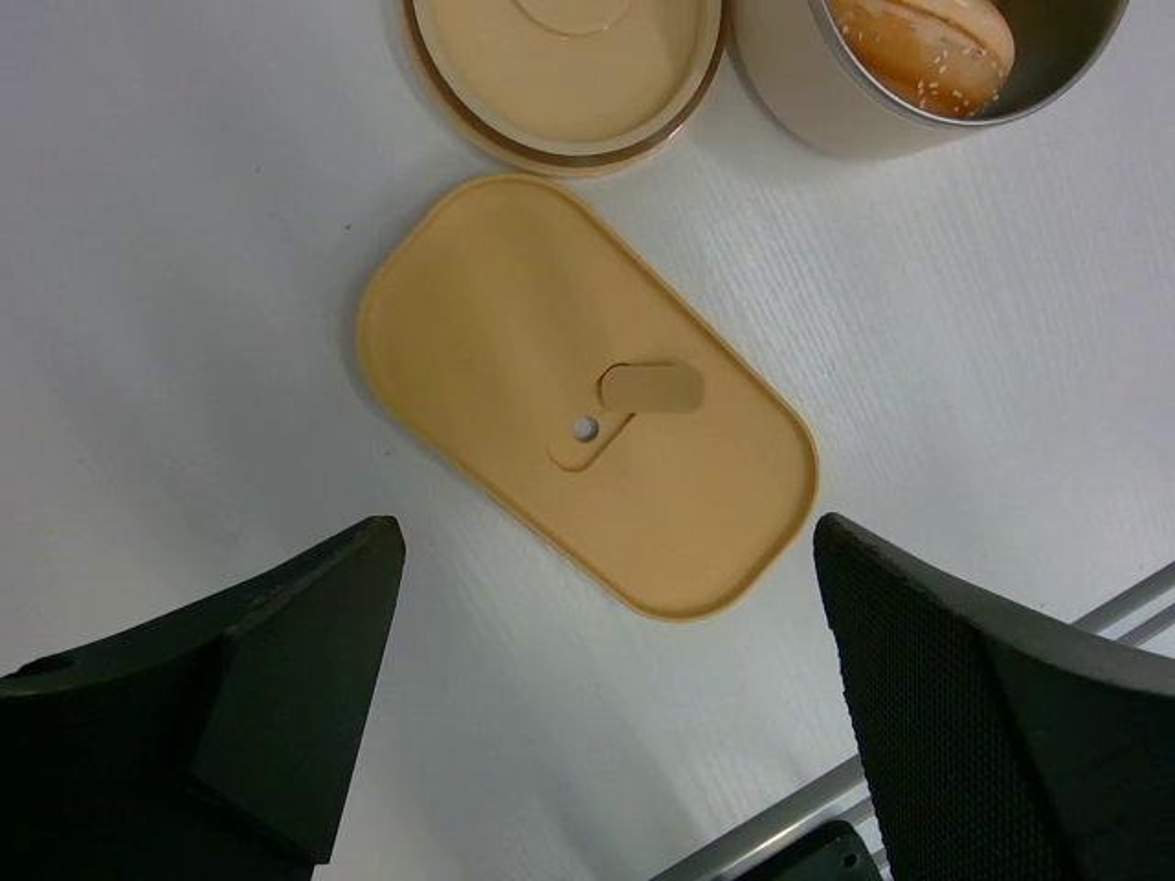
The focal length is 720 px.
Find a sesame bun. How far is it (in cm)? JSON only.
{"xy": [918, 44], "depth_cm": 22.0}
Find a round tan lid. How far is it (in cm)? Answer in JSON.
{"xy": [560, 76], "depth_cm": 24.7}
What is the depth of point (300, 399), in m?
0.255
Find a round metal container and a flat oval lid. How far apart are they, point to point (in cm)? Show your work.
Round metal container: pixel (790, 94), depth: about 24.8 cm
Flat oval lid: pixel (588, 393), depth: about 27.1 cm
Gap in the image plane: about 12.5 cm
Depth gap = 27.1 - 24.8 = 2.3 cm
Distance = sqrt(gap in the image plane^2 + depth gap^2) = sqrt(12.5^2 + 2.3^2) = 12.7 cm
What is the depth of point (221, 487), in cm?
25.4
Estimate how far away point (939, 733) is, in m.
0.094
